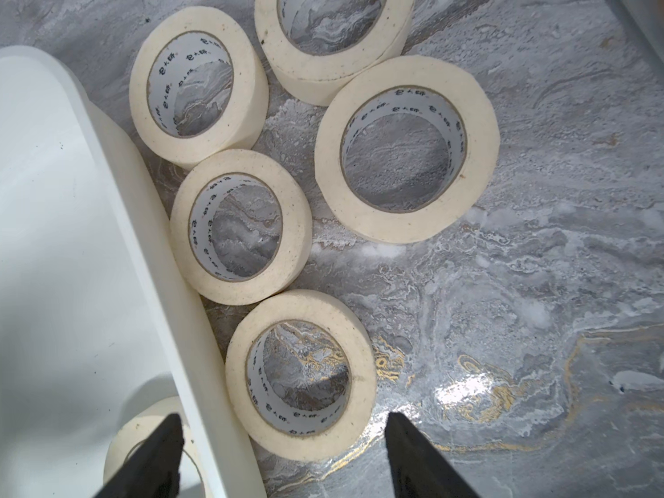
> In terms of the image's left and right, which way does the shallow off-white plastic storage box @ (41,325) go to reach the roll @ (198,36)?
right
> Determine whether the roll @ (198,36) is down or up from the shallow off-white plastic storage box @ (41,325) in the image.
up
